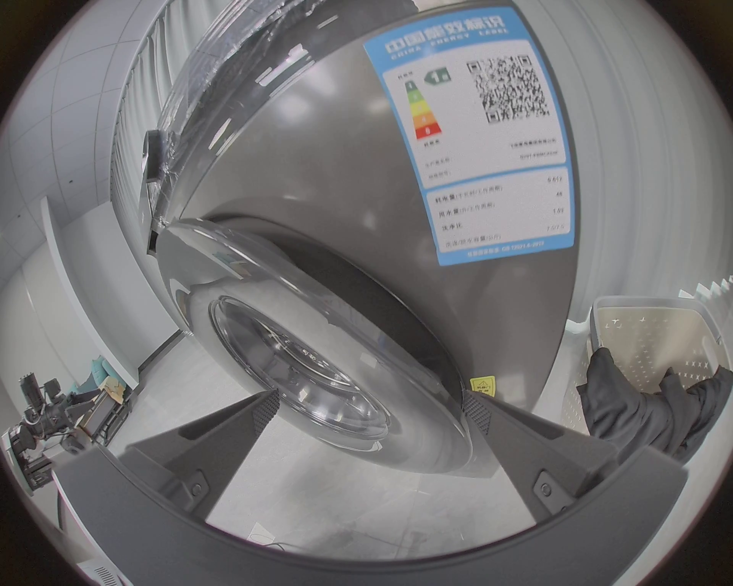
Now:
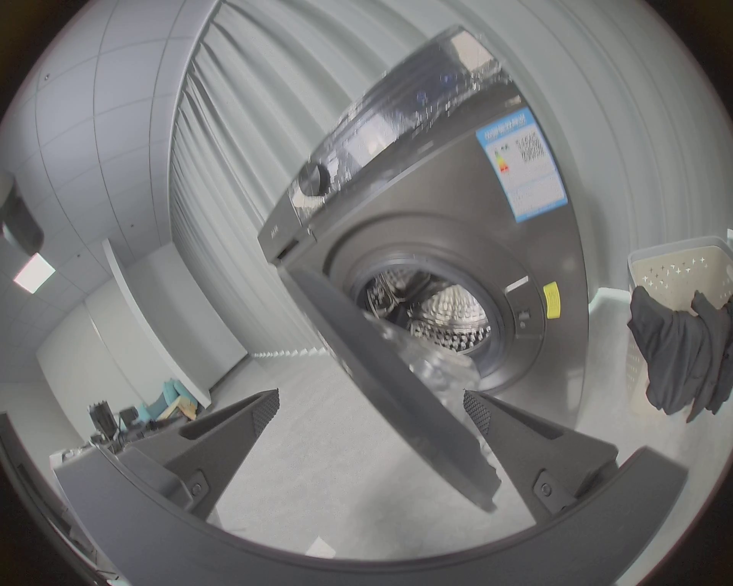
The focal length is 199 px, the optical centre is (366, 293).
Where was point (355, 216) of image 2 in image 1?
[193, 212]
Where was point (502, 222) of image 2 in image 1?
[408, 261]
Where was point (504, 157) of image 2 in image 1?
[435, 98]
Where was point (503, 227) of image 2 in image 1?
[408, 270]
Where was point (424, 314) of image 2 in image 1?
hidden
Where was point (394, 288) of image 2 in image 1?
hidden
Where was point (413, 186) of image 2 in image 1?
[244, 165]
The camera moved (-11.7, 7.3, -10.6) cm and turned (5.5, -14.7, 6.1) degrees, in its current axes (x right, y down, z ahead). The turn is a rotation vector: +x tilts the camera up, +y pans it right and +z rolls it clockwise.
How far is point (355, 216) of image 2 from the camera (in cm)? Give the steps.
Same point in image 1: (193, 212)
Lens distortion: too large to triangulate
Depth: about 30.1 cm
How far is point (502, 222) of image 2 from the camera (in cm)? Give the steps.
Same point in image 1: (408, 261)
Lens distortion: too large to triangulate
Depth: about 20.1 cm
